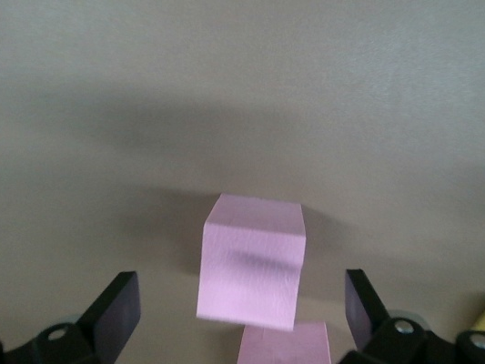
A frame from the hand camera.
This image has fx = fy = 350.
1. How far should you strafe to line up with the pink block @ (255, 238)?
Right 0.005 metres
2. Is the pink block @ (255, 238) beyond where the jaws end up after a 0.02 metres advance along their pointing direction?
Yep
